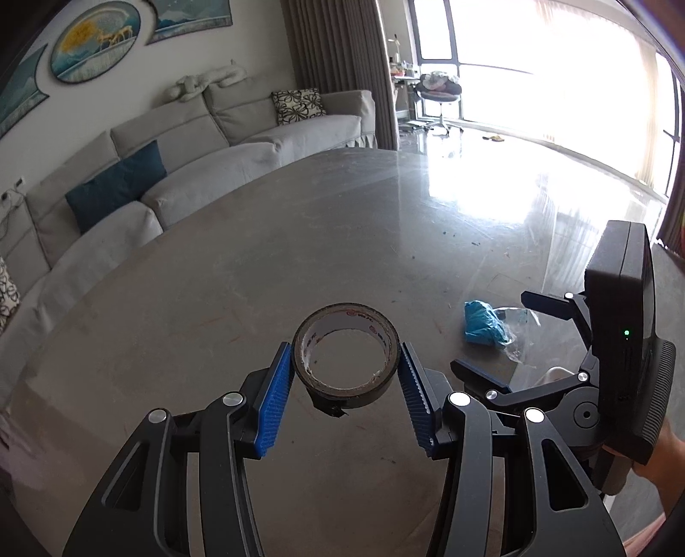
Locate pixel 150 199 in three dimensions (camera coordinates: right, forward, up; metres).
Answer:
(-0.893, 0.933, 0.412)

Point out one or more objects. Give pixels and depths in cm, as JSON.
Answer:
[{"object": "dark tape roll", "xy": [346, 354], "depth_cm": 21.8}]

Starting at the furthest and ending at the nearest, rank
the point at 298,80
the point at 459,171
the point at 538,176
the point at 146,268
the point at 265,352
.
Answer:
the point at 298,80
the point at 538,176
the point at 459,171
the point at 146,268
the point at 265,352

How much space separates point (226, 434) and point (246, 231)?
0.399 meters

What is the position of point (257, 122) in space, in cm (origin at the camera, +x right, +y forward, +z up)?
(-61.6, 155.0, 118.6)

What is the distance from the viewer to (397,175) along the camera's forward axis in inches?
19.83

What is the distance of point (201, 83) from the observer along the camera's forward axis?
1203mm

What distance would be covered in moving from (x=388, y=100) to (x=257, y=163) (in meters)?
1.224

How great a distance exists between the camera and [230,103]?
4.614ft

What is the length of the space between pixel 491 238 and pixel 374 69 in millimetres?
2020

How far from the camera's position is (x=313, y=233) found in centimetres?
37.2

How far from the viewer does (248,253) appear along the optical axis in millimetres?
360

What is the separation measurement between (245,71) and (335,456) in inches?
88.63

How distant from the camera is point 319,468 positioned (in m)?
0.149

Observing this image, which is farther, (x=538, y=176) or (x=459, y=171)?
(x=538, y=176)

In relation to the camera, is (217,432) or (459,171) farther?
(459,171)

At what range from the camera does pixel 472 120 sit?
2.810m

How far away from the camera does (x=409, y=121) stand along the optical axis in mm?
2843
